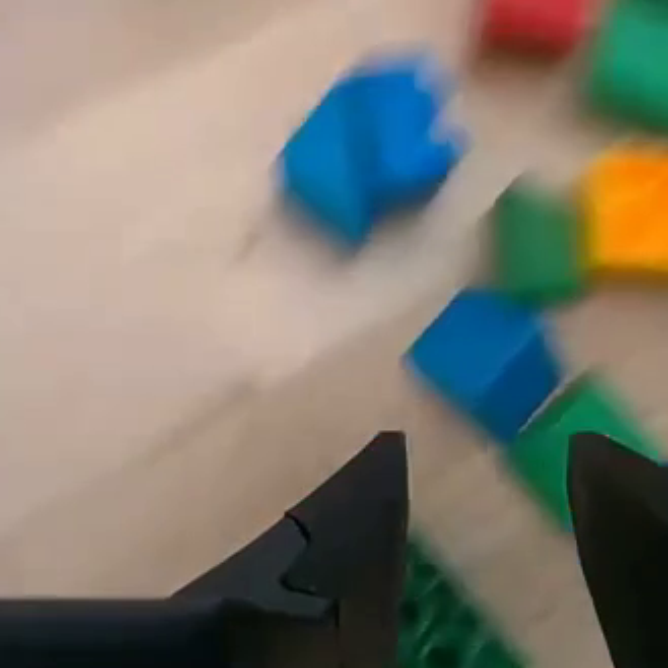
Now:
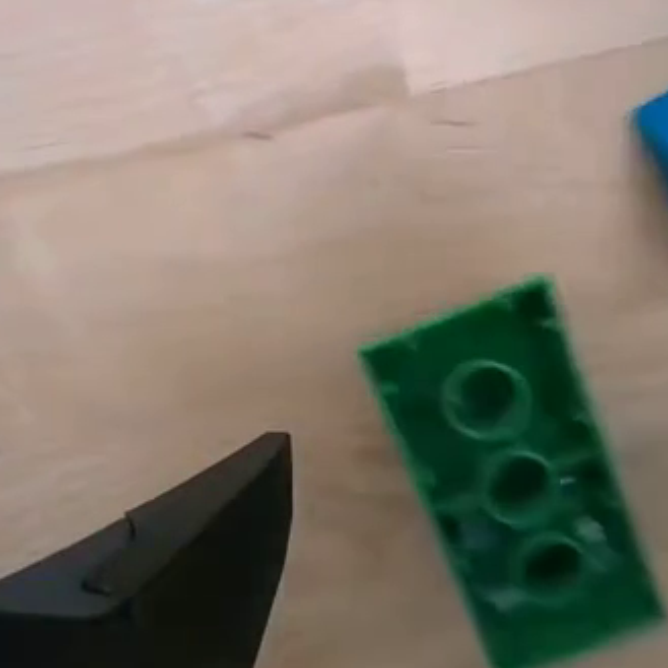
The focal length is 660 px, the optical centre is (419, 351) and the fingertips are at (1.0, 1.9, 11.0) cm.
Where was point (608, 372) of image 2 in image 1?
[442, 519]
